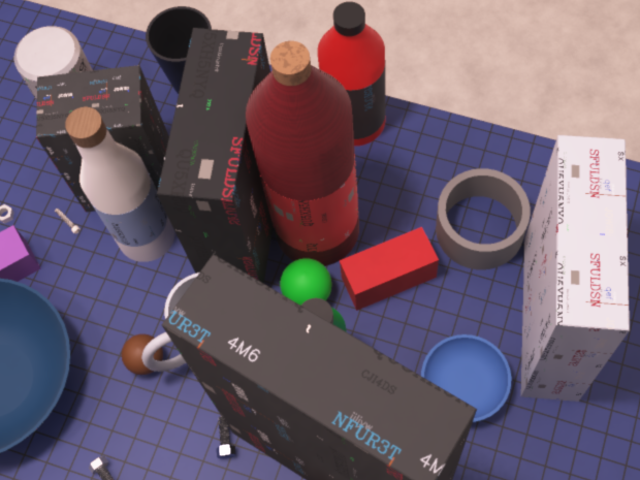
Input: In terms of distance to the camera, which is greater: the bottle at pixel [306, 156] or the cube at pixel [9, 255]?
Output: The cube is the farther one.
Input: Measure the bolt at pixel [225, 442] to the cube at pixel [9, 255], straight line.
Output: approx 28.9 centimetres
Input: The spot at [490, 407] is how far from the bottle at pixel [306, 156]?
Output: About 31.3 centimetres apart.
Input: I need the depth offset of the spot at [109, 59] relative to the spot at [259, 56], please.
Output: Something like 26.0 centimetres.
